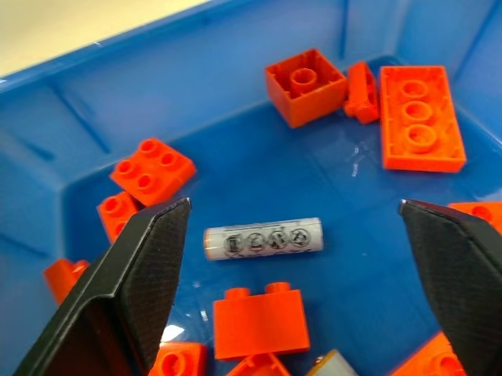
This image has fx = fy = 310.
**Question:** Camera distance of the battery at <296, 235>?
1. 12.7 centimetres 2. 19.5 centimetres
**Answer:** 1

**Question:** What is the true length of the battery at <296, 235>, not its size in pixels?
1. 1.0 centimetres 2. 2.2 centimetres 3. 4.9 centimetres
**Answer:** 3

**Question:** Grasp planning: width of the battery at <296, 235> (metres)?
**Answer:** 0.013 metres

